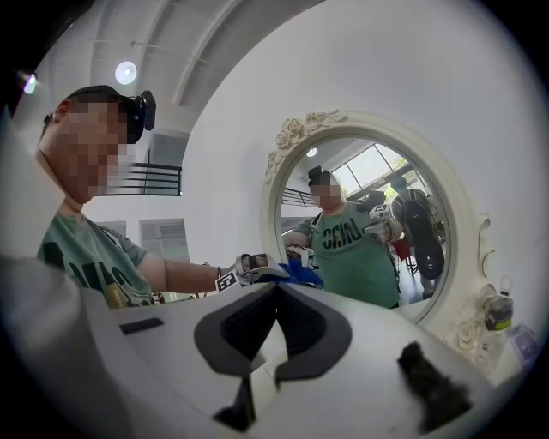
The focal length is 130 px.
Would the spot at (334,131) be farther from the viewpoint than the spot at (229,149)? Answer yes or no.
Answer:
No
Which one is more in the foreground, the spot at (365,112) or the spot at (204,235)?
Answer:
spot at (365,112)
Where along the depth axis is the spot at (214,263), counting from the camera? I need it in metres.
Answer:
0.915
Range to the spot at (220,179)? I need it in metres.
Answer:
0.788
